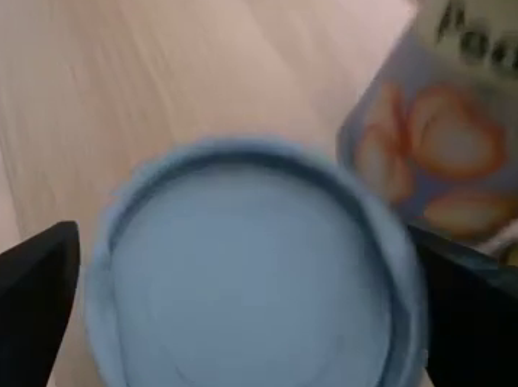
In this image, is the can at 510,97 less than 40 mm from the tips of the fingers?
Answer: no
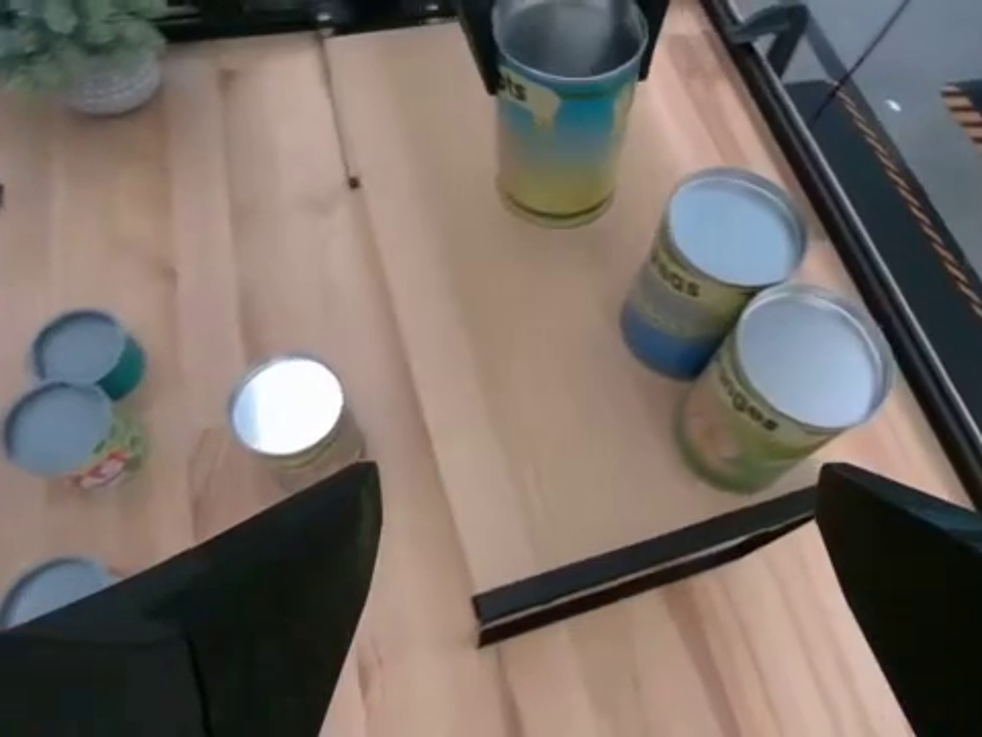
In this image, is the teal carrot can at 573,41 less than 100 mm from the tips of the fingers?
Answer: no
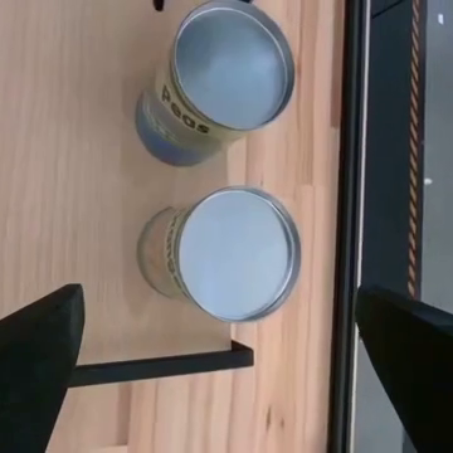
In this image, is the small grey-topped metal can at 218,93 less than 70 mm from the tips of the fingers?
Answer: no
